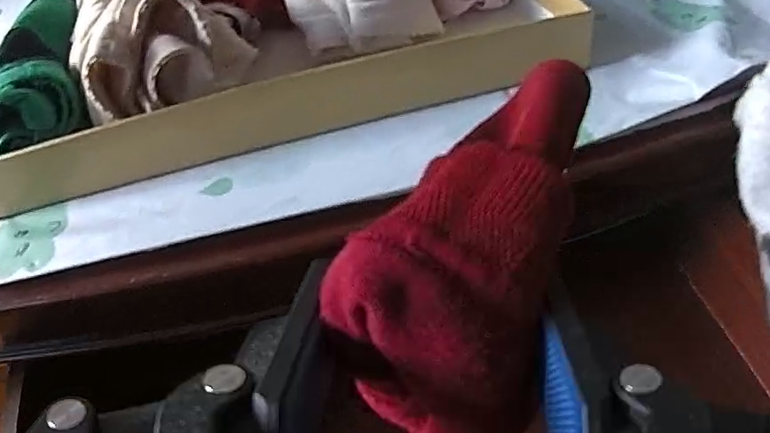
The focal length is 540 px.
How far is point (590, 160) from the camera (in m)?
0.202
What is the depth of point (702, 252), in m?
0.304
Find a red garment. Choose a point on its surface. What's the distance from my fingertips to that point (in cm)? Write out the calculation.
Where the fingertips would meet: at (433, 281), depth ≈ 13.1 cm
Red garment: at (430, 300), depth ≈ 8.9 cm
Forward = object depth - fingertip depth = 8.9 - 13.1 = -4.2 cm
Right of the fingertips ≈ 0.0 cm
Down from the fingertips ≈ -0.8 cm
Straight-line distance = √(forward² + right² + down²) = √((-4.2)² + 0.0² + (-0.8)²) = 4.3 cm
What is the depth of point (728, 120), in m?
0.218
